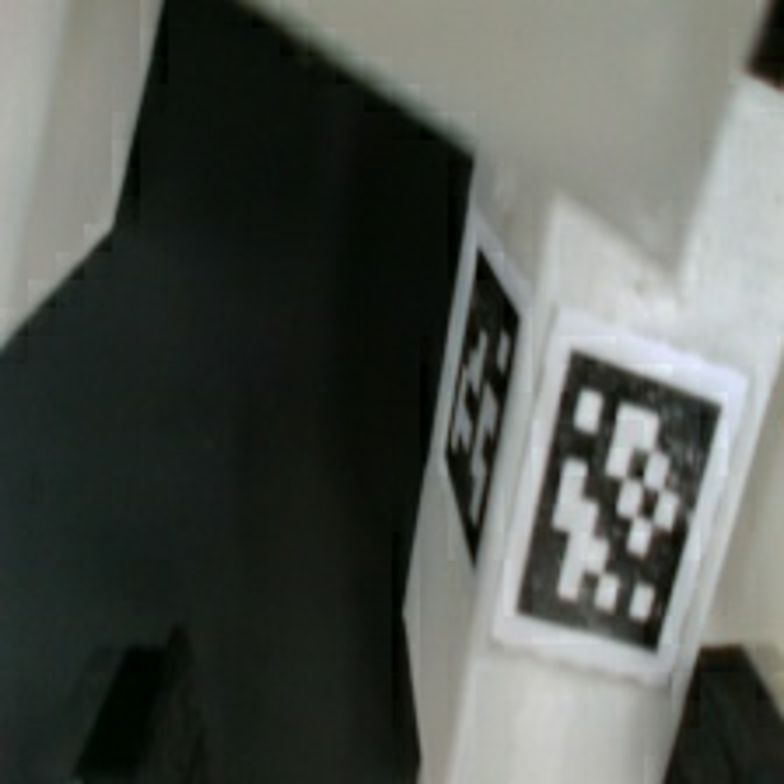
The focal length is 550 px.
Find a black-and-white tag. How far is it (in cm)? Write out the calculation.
Pixel: (631, 435)
Opposite edges: (530, 478), (710, 519)
Size in the image = sqrt((710 - 530)^2 + (519 - 478)^2) = 185 px
Real size ≈ 2.3 cm
Depth = focal length * real size / size in the image = 550 * 2.3 / 185 = 6.8 cm
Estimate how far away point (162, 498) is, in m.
0.09
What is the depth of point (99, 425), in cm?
8.7
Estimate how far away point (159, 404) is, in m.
0.09
